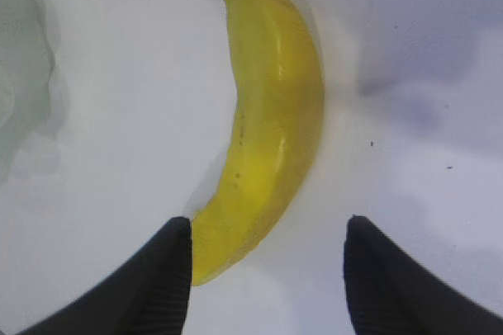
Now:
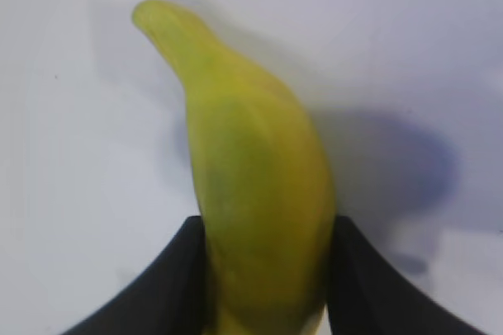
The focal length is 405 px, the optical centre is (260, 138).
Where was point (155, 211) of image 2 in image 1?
[226, 91]
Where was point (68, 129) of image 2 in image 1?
[166, 30]
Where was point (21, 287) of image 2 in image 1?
[120, 152]
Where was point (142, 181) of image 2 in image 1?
[218, 68]
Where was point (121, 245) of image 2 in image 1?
[199, 117]
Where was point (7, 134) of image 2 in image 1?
[118, 33]
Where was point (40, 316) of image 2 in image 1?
[133, 173]
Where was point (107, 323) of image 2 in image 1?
on the gripper
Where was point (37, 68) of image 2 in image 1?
out of view
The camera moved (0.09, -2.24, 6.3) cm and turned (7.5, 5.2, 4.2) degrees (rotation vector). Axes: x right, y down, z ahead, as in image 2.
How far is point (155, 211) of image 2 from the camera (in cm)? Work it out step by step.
Same point in image 1: (226, 91)
Lens distortion: small
With the camera's turn undone = (226, 91) rotated by (-7.5, -5.2, -4.2) degrees = (187, 148)
Shift in y = 148 - 211 = -63 px
Pixels from centre = 148 - 138 = 10 px
Depth = (focal length × move down - pixels from centre × move ahead) / shift = (405 × (-2.24) - 10 × 6.3) / (-63) = (-907.2 - 63) / (-63) = -970.2 / (-63) = 15.4 cm
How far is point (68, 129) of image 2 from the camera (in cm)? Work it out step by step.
Same point in image 1: (166, 30)
Lens distortion: small
With the camera's turn undone = (166, 30) rotated by (-7.5, -5.2, -4.2) degrees = (123, 92)
Shift in x = 123 - 68 = 55 px
Pixels from centre = 123 - 260 = -137 px
Depth = (focal length × move right - pixels from centre × move ahead) / shift = (405 × 0.09 - (-137) × 6.3) / 55 = (36.45 - (-863.1)) / 55 = 899.55 / 55 = 16.4 cm
